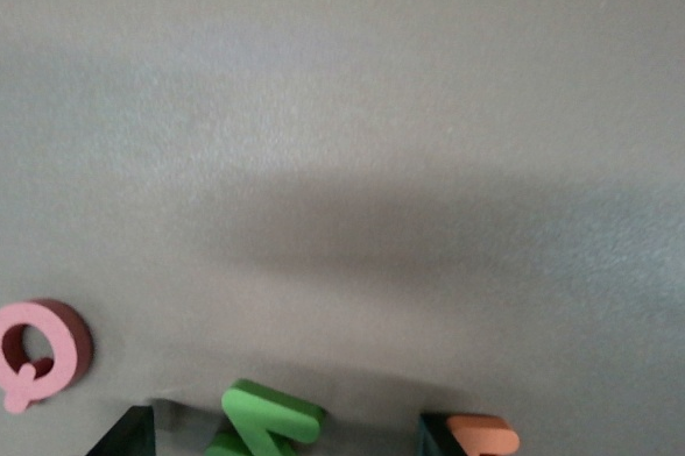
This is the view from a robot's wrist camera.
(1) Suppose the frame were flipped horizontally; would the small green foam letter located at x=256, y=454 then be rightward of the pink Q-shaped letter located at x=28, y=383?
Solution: No
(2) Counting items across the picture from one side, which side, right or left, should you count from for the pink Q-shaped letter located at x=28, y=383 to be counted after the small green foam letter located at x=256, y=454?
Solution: Right
